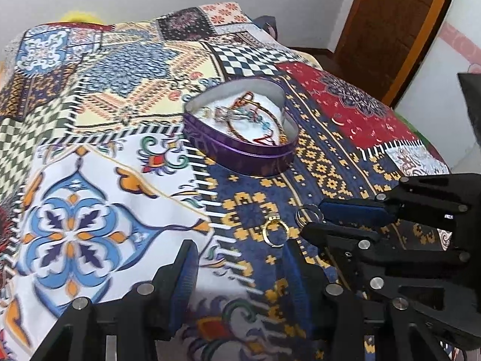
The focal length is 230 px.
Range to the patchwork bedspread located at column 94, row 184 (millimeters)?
The camera is 140 mm from the patchwork bedspread located at column 94, row 184.
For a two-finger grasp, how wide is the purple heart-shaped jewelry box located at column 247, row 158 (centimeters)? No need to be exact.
Something like 8 cm.
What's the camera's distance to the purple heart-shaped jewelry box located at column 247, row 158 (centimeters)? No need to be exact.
Depth: 17 cm.
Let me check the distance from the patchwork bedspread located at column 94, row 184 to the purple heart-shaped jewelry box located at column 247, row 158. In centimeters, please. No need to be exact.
They're about 12 cm apart.
